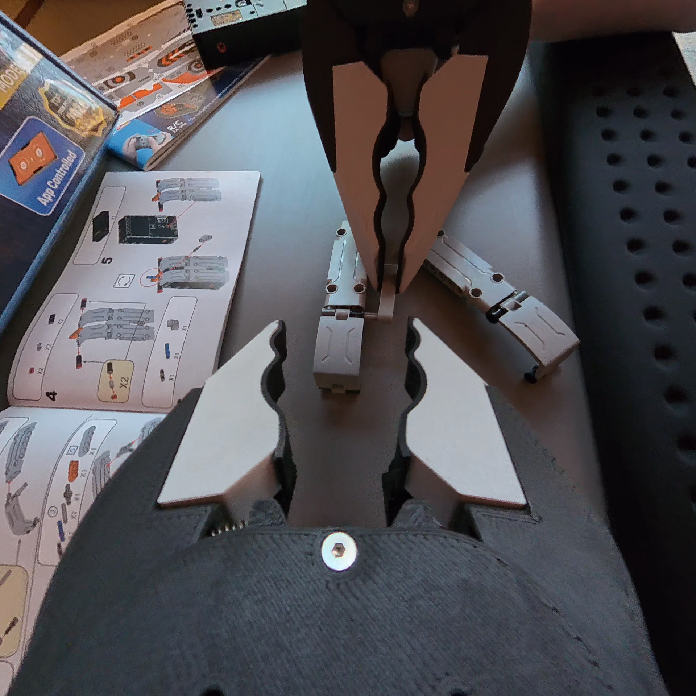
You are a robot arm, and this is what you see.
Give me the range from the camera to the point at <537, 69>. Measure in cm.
roughly 23.9 cm

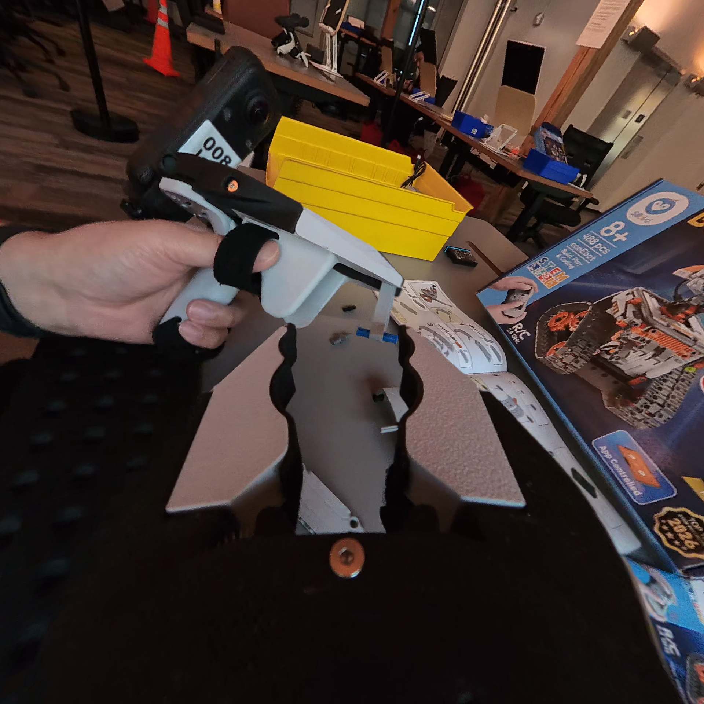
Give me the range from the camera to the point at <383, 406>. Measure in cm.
roughly 26.9 cm

